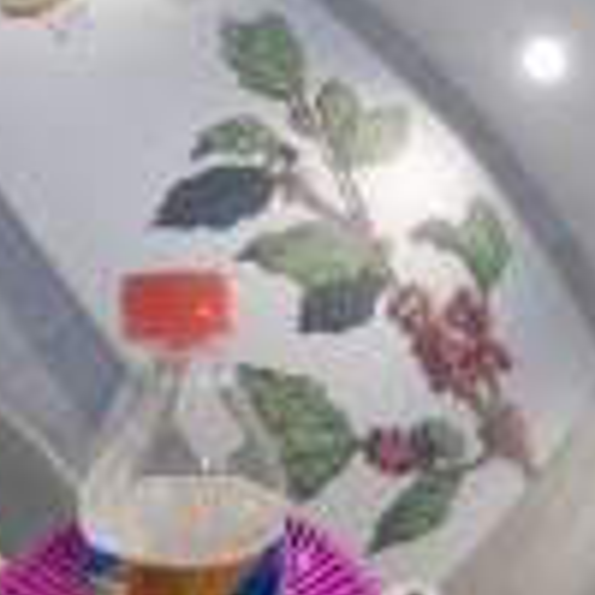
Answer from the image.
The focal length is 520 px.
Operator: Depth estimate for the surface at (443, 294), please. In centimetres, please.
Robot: It's roughly 145.0 centimetres from the lens.
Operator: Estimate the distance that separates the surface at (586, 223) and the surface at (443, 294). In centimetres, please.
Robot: Looks like 69.6 centimetres.
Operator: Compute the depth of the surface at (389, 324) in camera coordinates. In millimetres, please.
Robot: Roughly 1386 millimetres.
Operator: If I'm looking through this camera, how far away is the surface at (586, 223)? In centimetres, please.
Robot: 162.7 centimetres.
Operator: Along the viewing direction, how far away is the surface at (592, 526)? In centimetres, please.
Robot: It's roughly 153.0 centimetres from the lens.
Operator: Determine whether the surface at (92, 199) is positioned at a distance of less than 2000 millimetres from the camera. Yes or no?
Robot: Yes
